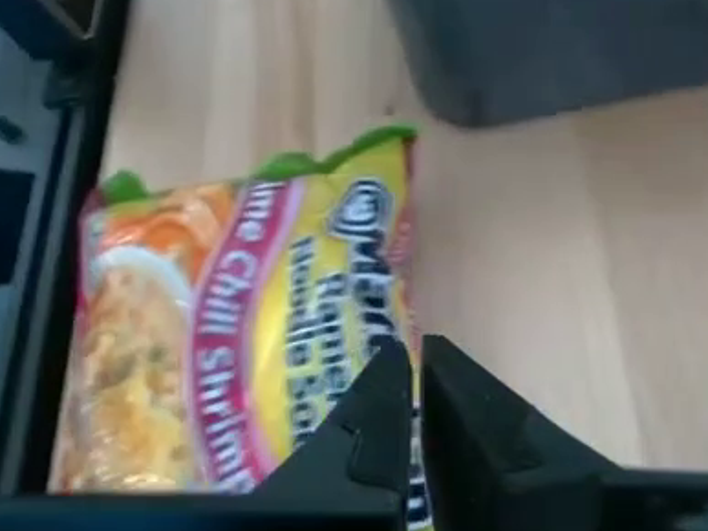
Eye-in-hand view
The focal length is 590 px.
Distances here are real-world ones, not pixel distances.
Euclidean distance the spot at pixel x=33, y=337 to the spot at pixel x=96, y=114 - 10.2 centimeters
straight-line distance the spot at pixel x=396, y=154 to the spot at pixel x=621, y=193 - 7.4 centimeters
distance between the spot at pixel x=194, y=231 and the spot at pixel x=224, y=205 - 1.2 centimeters
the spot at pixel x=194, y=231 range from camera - 18.8 centimeters
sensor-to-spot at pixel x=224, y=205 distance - 18.9 centimeters
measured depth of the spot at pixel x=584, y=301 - 17.9 centimeters
